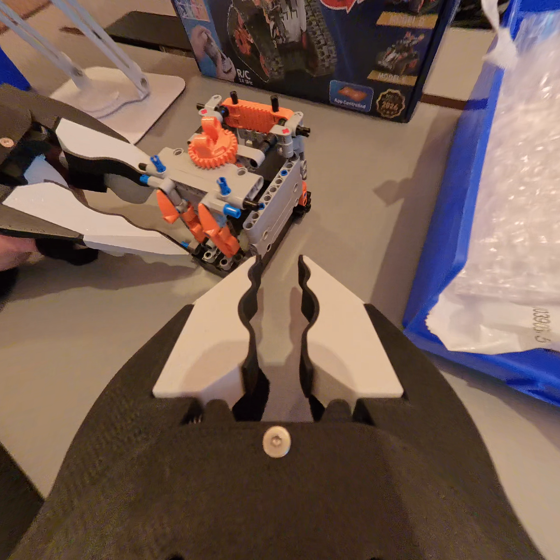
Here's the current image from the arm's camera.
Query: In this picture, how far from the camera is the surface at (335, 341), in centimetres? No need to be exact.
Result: 8 cm or so.
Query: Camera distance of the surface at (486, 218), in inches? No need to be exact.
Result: I'd estimate 4 in.
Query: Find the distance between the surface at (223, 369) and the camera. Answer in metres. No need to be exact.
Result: 0.07 m, roughly.
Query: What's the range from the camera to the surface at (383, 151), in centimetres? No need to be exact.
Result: I'd estimate 26 cm.
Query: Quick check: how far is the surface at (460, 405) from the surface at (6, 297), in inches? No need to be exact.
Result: roughly 15 in
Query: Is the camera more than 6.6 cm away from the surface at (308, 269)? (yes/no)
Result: Yes.
